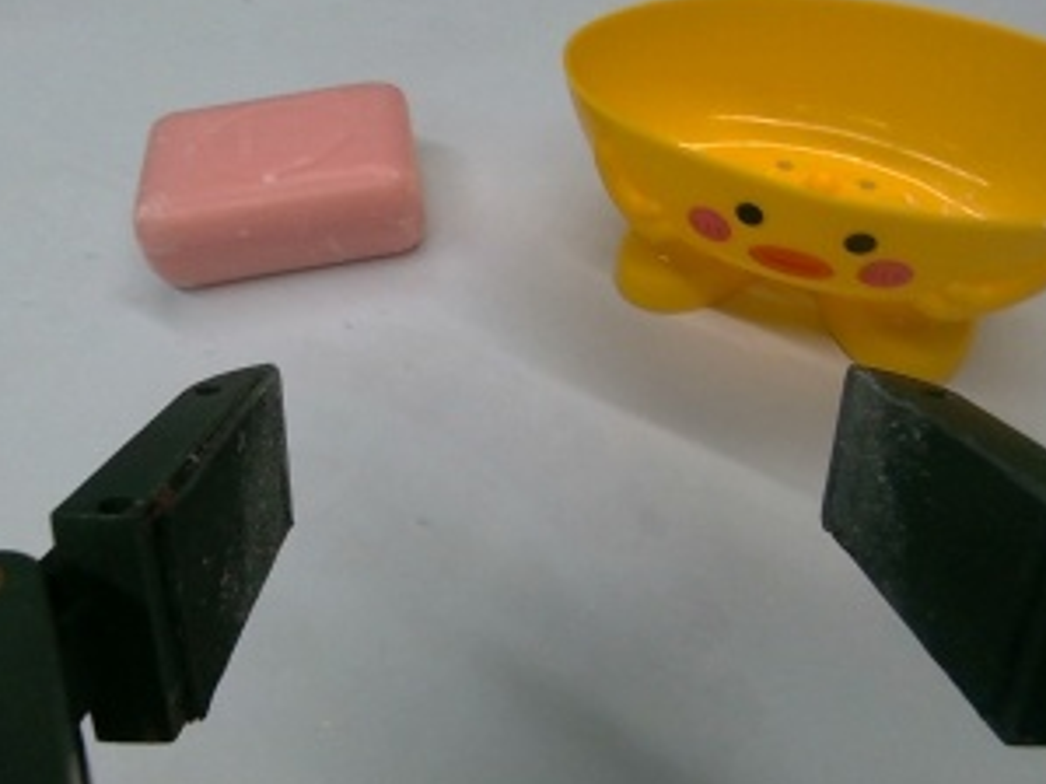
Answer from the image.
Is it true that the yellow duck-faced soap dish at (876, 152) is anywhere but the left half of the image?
yes
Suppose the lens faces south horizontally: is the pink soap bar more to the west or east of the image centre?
east
